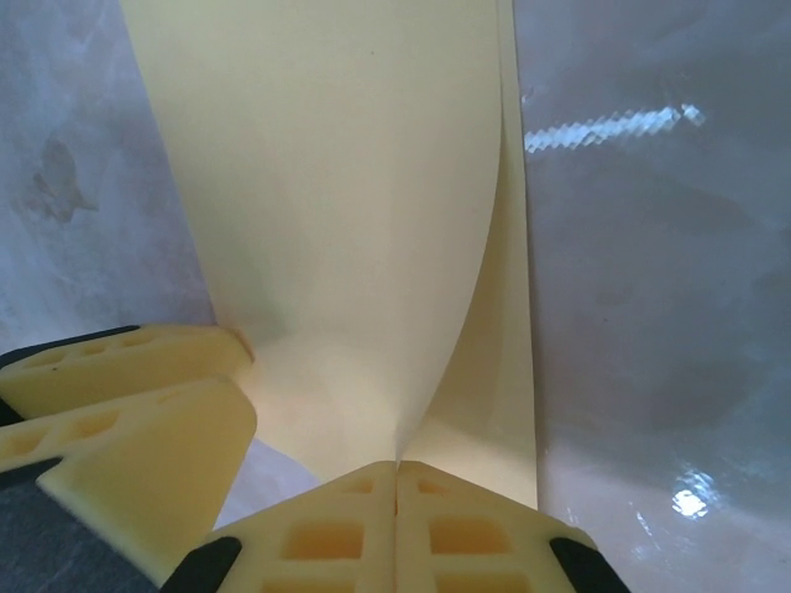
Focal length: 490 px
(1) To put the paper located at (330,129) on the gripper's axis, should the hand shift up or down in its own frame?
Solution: Up
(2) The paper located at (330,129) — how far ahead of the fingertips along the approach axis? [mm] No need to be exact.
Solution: 33 millimeters
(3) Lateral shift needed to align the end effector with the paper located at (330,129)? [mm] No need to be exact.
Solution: Left by 13 millimeters
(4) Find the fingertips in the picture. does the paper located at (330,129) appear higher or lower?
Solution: Higher
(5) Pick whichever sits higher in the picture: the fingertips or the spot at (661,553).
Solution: The fingertips
